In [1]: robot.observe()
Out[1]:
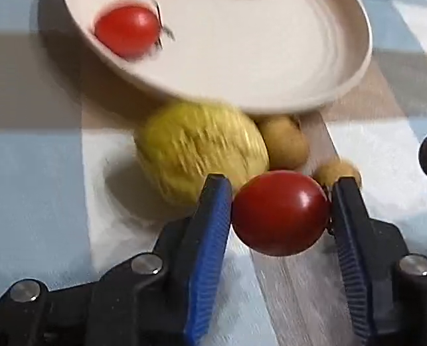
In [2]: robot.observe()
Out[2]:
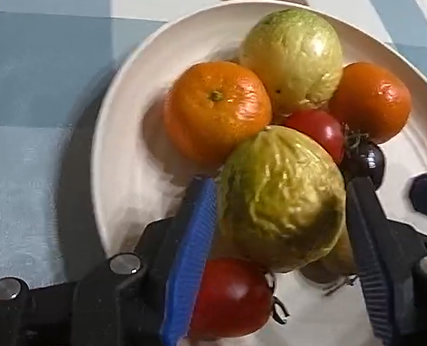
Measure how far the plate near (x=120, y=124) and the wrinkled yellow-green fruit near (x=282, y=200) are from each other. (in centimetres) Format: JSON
{"value_cm": 7.9}
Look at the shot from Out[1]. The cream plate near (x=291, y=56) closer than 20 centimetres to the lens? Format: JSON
{"value": false}
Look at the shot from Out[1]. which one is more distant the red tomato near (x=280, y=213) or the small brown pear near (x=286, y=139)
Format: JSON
{"value": "small brown pear"}
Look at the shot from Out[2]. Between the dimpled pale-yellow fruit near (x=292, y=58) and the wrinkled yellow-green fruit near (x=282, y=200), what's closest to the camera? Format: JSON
{"value": "wrinkled yellow-green fruit"}
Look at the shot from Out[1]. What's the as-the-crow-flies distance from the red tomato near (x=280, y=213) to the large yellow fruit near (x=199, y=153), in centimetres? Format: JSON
{"value_cm": 5.0}
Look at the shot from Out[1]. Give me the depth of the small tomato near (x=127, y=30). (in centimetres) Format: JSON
{"value_cm": 21.7}
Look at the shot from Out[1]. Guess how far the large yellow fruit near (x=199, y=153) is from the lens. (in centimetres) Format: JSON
{"value_cm": 16.8}
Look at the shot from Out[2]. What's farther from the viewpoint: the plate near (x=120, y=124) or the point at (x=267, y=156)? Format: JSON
{"value": "plate near (x=120, y=124)"}
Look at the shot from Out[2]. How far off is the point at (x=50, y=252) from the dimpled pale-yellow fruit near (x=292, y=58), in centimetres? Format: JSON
{"value_cm": 14.0}
